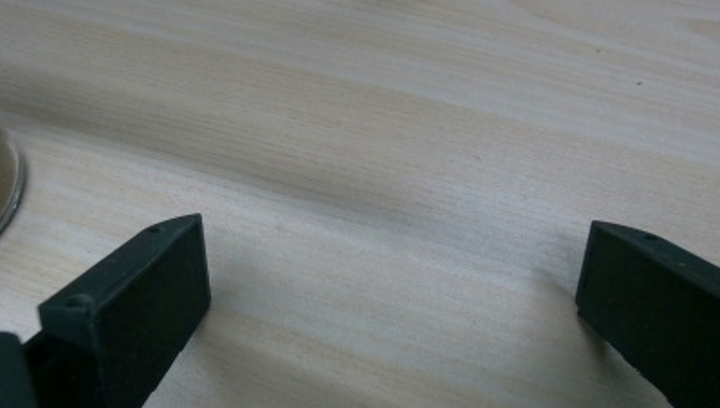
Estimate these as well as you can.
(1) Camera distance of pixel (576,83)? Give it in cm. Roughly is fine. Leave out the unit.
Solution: 13
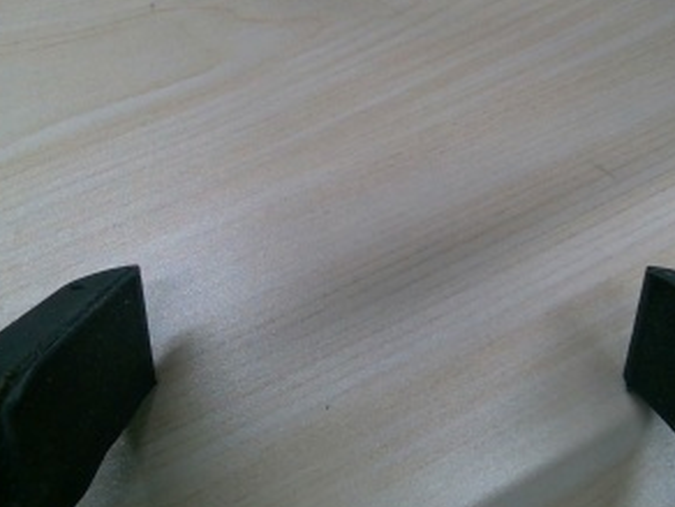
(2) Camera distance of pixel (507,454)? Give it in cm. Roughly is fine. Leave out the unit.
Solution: 9
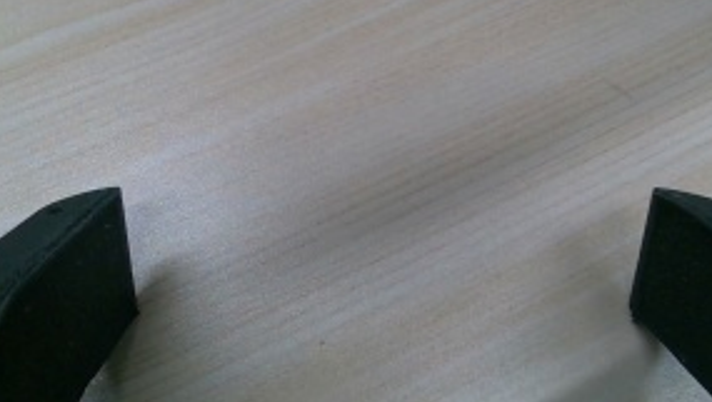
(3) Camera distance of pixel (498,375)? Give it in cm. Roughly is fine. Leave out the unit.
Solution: 10
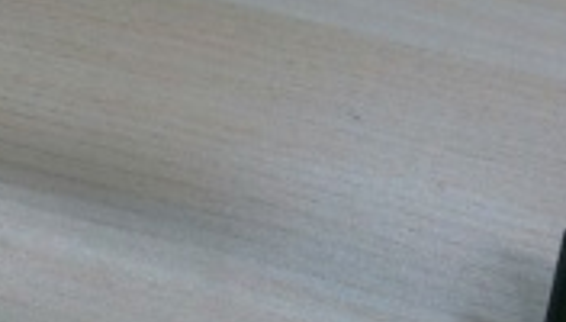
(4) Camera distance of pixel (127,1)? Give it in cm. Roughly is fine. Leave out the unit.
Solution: 13
